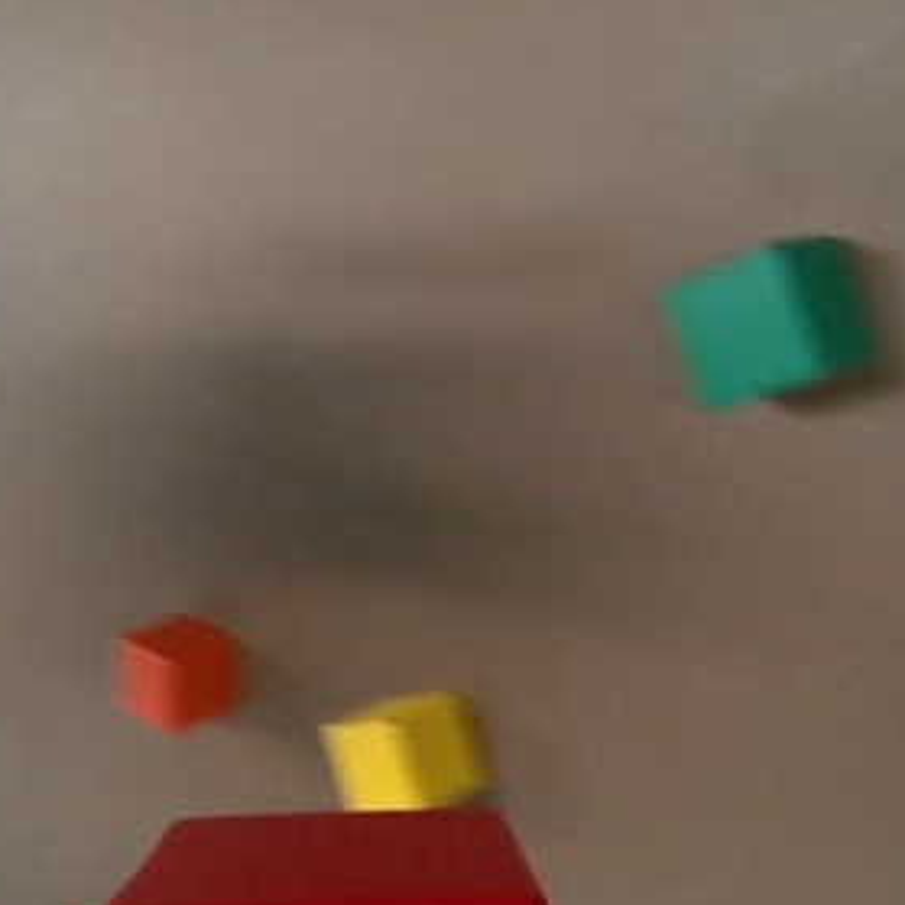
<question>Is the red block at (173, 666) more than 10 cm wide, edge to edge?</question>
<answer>no</answer>
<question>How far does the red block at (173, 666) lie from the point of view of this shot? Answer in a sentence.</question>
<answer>The range from the camera to the red block at (173, 666) is 73.4 cm.</answer>
